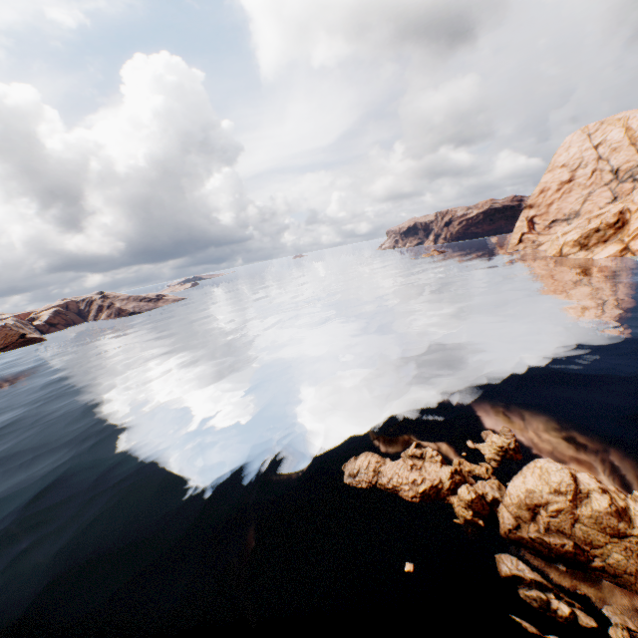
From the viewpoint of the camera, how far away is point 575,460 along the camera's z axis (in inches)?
605

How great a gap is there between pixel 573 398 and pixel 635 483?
23.6 feet

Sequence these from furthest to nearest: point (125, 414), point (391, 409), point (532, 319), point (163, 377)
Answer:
point (163, 377) → point (532, 319) → point (125, 414) → point (391, 409)

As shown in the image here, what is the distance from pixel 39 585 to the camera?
14.5m

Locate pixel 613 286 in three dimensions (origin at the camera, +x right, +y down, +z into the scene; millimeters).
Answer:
(36562, -4021, 39594)

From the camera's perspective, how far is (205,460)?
2131cm

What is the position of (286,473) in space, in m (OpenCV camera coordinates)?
(-1.88, 8.94, 18.52)

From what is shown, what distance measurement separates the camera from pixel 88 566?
49.2 ft

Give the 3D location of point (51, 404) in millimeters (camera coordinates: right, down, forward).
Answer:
(-32461, 10337, 38688)

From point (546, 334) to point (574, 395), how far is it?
11.5 metres

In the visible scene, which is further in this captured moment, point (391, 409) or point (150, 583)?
point (391, 409)

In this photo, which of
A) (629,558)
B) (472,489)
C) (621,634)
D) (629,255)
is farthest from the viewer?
(629,255)

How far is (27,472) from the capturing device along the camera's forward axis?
24391 millimetres

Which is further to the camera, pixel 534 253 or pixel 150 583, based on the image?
pixel 534 253

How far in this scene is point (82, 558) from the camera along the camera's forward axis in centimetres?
1549

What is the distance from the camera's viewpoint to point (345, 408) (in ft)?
79.5

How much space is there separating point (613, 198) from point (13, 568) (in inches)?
4263

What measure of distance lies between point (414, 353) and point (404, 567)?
21520 mm

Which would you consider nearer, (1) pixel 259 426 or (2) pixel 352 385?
(1) pixel 259 426

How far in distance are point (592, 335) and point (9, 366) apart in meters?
98.7

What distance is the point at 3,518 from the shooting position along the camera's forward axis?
19516 mm

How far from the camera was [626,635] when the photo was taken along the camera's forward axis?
9.02 meters

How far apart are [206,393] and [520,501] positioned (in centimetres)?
2766
